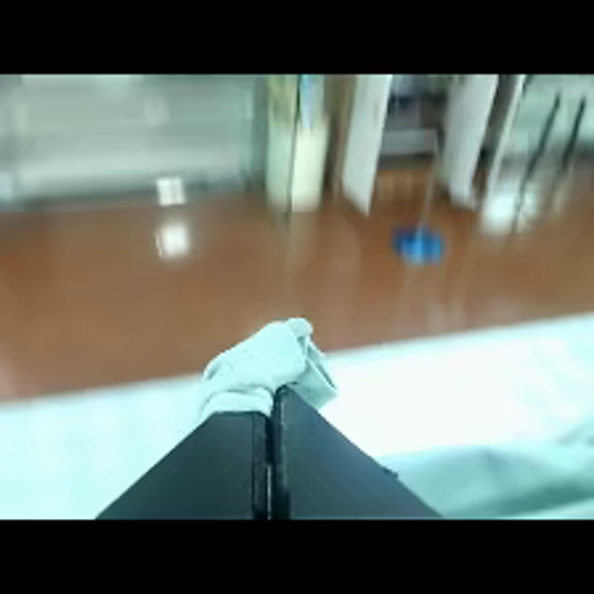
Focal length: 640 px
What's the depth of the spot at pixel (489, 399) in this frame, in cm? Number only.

102.0

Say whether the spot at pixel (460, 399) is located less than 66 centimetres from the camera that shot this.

No.

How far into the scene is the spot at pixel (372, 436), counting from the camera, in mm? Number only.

938

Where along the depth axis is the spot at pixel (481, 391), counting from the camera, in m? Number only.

1.034

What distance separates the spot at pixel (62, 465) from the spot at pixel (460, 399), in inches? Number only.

23.9

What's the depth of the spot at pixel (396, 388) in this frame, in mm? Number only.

1025

